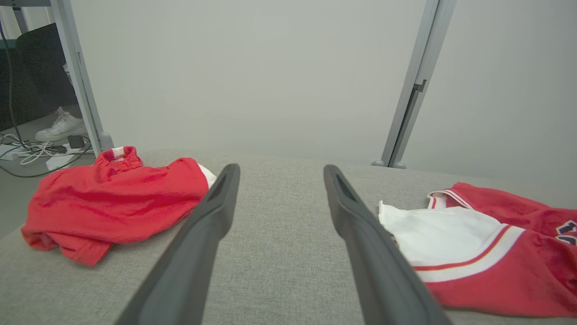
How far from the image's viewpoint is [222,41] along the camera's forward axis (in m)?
0.600

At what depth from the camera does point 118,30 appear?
60.6 centimetres

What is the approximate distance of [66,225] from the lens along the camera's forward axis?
19.9 centimetres

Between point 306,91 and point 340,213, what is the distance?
59.9 centimetres

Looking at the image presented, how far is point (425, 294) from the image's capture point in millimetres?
54

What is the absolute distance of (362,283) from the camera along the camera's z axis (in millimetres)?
64

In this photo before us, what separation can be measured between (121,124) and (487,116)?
1.164m

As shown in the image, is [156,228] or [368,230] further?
[156,228]

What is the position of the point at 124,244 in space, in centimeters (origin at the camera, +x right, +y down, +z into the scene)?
(-17.2, 9.1, 22.5)

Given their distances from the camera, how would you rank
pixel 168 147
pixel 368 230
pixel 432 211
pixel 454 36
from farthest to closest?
pixel 168 147 → pixel 454 36 → pixel 432 211 → pixel 368 230

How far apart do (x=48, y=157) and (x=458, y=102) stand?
5.564ft

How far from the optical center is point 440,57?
571mm

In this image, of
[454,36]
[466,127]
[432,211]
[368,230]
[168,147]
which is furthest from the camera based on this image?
[168,147]

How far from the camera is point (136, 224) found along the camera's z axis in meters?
0.229

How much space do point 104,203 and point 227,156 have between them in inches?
8.77

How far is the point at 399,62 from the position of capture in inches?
23.06

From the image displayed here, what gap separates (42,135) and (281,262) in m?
1.576

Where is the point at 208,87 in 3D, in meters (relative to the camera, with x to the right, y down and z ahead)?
(-0.239, -0.211, 0.661)

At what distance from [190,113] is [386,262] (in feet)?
2.452

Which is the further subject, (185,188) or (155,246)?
(185,188)

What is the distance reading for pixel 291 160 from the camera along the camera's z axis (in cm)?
42.5

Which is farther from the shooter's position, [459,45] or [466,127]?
[466,127]

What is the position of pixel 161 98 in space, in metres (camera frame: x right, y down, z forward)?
(-0.402, -0.186, 0.690)
